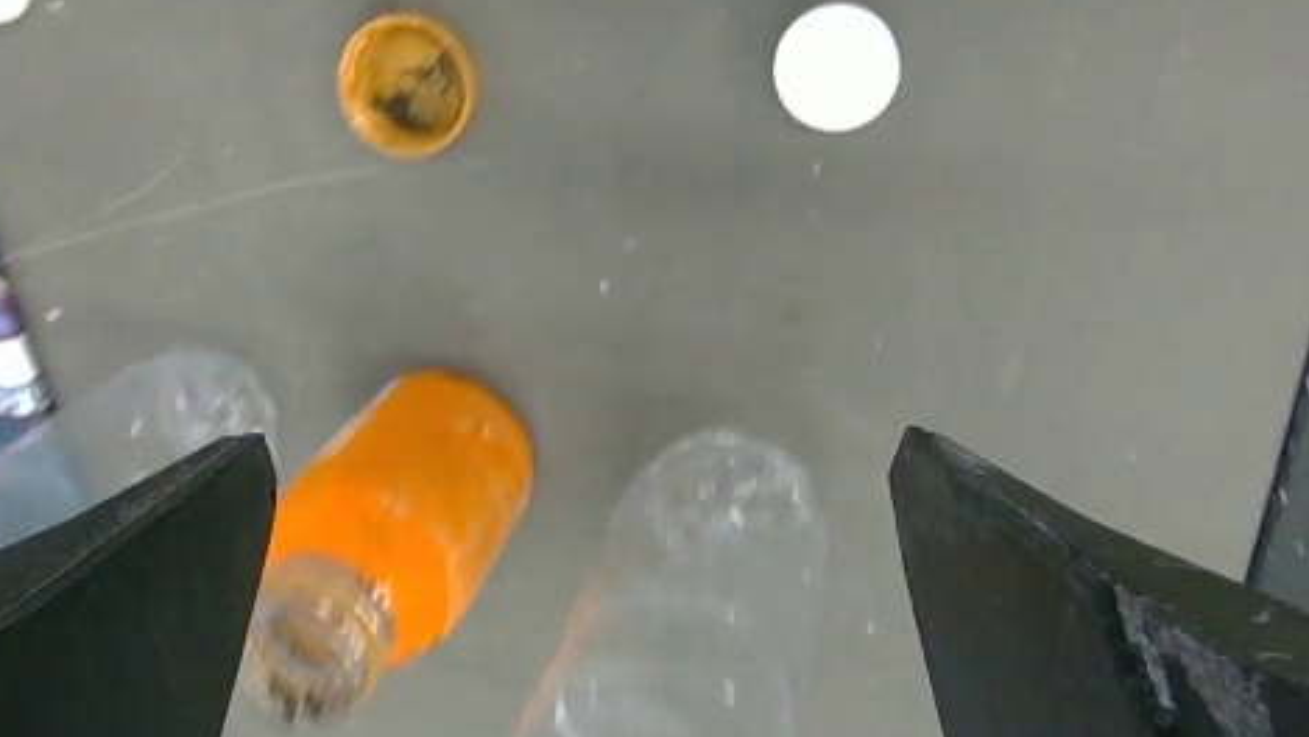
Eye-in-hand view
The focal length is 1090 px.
### Set the gripper width for the white cap at (838, 62): how wide is it in meters? Leave out the unit.
0.031

### How wide is the squat orange bottle where the fingers would close on it in meters? Leave out the unit.
0.060

### Estimate the distance from the camera to the squat orange bottle. [meters] Leave out the unit.
0.291

### What's the range from the camera to the white cap at (838, 62) in meters? Leave out the unit.
0.277

### The squat orange bottle length in meters? Leave out the unit.
0.113

